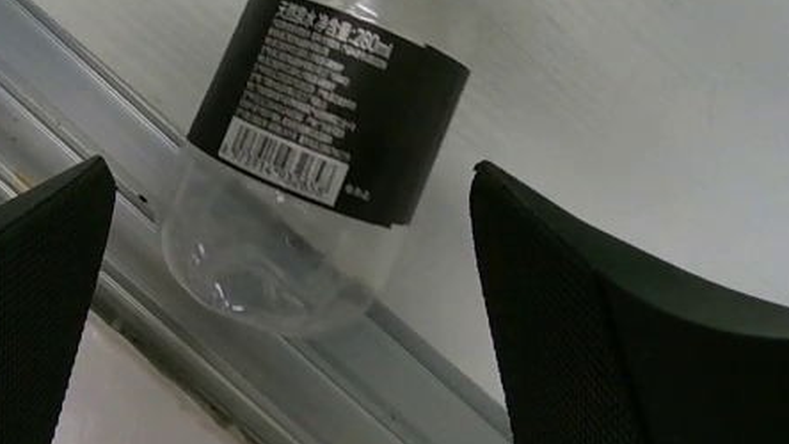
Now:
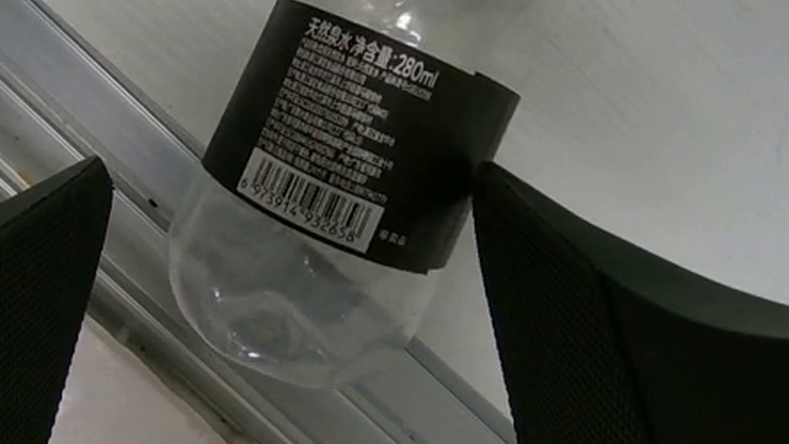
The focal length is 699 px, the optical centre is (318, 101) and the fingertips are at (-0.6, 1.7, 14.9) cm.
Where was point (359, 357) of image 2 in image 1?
[333, 306]
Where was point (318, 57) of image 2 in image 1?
[287, 34]
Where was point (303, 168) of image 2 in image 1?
[276, 132]
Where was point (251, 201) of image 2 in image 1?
[230, 164]
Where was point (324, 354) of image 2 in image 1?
[300, 303]
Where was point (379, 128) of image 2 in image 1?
[342, 94]
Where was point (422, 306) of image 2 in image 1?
[388, 260]
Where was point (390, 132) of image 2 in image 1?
[351, 97]
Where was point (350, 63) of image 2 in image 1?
[315, 38]
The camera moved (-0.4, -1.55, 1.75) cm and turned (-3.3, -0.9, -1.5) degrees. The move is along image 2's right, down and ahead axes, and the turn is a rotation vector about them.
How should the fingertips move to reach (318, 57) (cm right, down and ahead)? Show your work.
Match in image 1: (287, 34)
Lens distortion: small
Corrected for the turn = (287, 34) rotated by (3.3, 0.9, 1.5) degrees = (300, -8)
Disparity in y = -8 - 57 = -65 px
Pixels from centre = -8 - 101 = -109 px
Depth = (focal length * move down - pixels from centre * move ahead) / disparity = (699 * (-1.55) - (-109) * 1.75) / (-65) = (-1083.45 - (-190.75)) / (-65) = -892.7 / (-65) = 13.7 cm
Right of the camera = (x - centre x) * depth / focal length = (318 - 318) * 13.7 / 699 = 0.0 cm
Down from the camera = (y - centre y) * depth / focal length = (57 - 101) * 13.7 / 699 = -0.9 cm
From the fingertips = (right, down, depth) - fingertips = (0.0, -0.9, 13.7) - (-0.6, 1.7, 14.9) = (0.6, -2.6, -1.2) cm
Between the fingers? no
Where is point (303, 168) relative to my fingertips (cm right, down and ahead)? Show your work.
Match in image 1: (276, 132)
Lens distortion: small
Corrected for the turn = (276, 132) rotated by (3.3, 0.9, 1.5) degrees = (287, 91)
Disparity in y = 91 - 168 = -77 px
Pixels from centre = 91 - 101 = -10 px
Depth = (focal length * move down - pixels from centre * move ahead) / disparity = (699 * (-1.55) - (-10) * 1.75) / (-77) = (-1083.45 - (-17.5)) / (-77) = -1065.95 / (-77) = 13.8 cm
Right of the camera = (x - centre x) * depth / focal length = (303 - 318) * 13.8 / 699 = -0.3 cm
Down from the camera = (y - centre y) * depth / focal length = (168 - 101) * 13.8 / 699 = 1.3 cm
From the fingertips = (right, down, depth) - fingertips = (-0.3, 1.3, 13.8) - (-0.6, 1.7, 14.9) = (0.3, -0.4, -1.1) cm
Between the fingers? maybe
